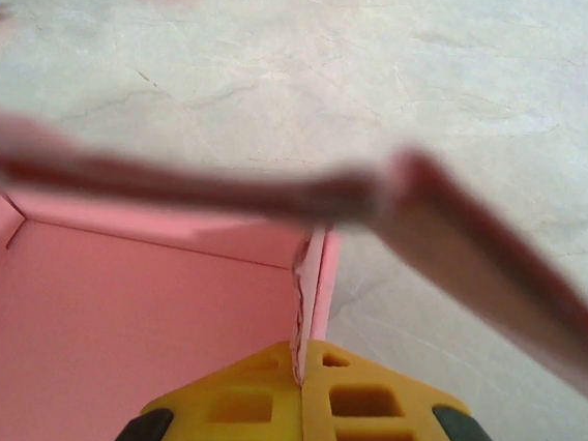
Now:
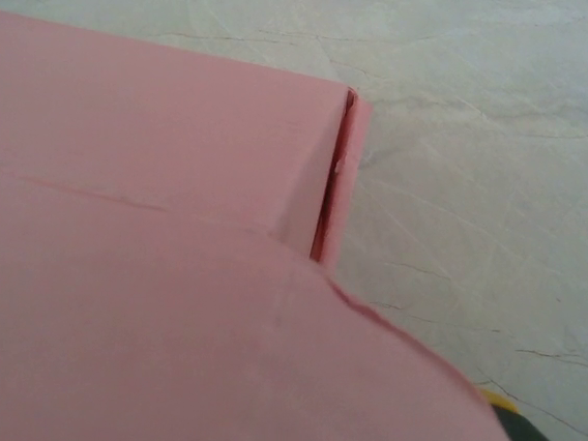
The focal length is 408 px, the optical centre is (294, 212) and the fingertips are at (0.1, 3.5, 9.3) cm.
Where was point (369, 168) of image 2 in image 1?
[355, 302]
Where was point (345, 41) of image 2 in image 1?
[329, 165]
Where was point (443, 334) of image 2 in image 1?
out of view
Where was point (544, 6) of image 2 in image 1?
[518, 116]
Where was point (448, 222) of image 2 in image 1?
[434, 357]
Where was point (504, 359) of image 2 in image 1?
out of view
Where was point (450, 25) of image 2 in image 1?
[430, 141]
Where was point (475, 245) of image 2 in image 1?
[462, 382]
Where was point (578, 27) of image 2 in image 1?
[552, 136]
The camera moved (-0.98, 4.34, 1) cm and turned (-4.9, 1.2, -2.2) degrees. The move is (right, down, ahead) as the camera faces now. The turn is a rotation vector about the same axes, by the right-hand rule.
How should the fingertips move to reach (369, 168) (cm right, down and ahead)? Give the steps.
In image 1: (355, 302)
Lens distortion: small
With the camera's turn undone = (355, 302) rotated by (4.9, -1.2, 2.2) degrees = (343, 268)
Disparity in y = 268 - 168 = 100 px
Pixels from centre = 268 - 212 = 56 px
Depth = (focal length · move down - pixels from centre · move ahead) / disparity = (408 · 4.34 - 56 · 1) / 100 = (1770.72 - 56) / 100 = 1714.72 / 100 = 17.1 cm
Right of the camera = (x - centre x) · depth / focal length = (369 - 294) · 17.1 / 408 = 3.1 cm
Down from the camera = (y - centre y) · depth / focal length = (168 - 212) · 17.1 / 408 = -1.8 cm
Offset = (right, down, depth) - fingertips = (3.1, -1.8, 17.1) - (0.1, 3.5, 9.3) = (3.0, -5.3, 7.8) cm
Between the fingers? no
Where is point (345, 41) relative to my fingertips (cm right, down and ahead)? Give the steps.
In image 1: (329, 165)
Lens distortion: small
With the camera's turn undone = (329, 165) rotated by (4.9, -1.2, 2.2) degrees = (323, 131)
Disparity in y = 131 - 41 = 90 px
Pixels from centre = 131 - 212 = -81 px
Depth = (focal length · move down - pixels from centre · move ahead) / disparity = (408 · 4.34 - (-81) · 1) / 90 = (1770.72 - (-81)) / 90 = 1851.72 / 90 = 20.6 cm
Right of the camera = (x - centre x) · depth / focal length = (345 - 294) · 20.6 / 408 = 2.6 cm
Down from the camera = (y - centre y) · depth / focal length = (41 - 212) · 20.6 / 408 = -8.6 cm
Offset = (right, down, depth) - fingertips = (2.6, -8.6, 20.6) - (0.1, 3.5, 9.3) = (2.5, -12.1, 11.3) cm
Between the fingers? no
